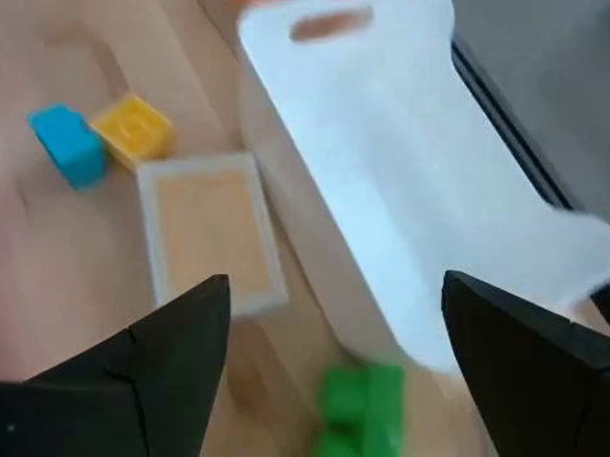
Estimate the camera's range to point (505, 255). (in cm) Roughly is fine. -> 25
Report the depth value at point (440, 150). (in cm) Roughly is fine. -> 28
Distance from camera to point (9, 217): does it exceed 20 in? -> No
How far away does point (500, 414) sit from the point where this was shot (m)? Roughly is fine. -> 0.08
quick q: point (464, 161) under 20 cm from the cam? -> No
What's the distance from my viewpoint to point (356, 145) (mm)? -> 283
